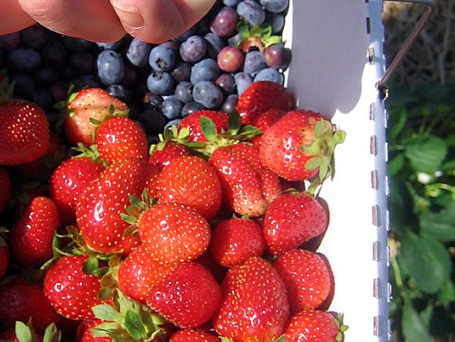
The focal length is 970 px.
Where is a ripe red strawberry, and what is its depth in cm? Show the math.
Pixel: (112, 204)
Endpoints: (93, 249), (133, 157)
Size in pixels = sqrt((133 - 93)^2 + (249 - 157)^2) = 100 px
True size: about 4.4 cm
Depth = focal length * true size / size in pixels = 970 * 4.4 / 100 = 42.7 cm
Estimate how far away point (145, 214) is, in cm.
41.9
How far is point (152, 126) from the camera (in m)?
0.51
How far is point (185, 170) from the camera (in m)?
0.42
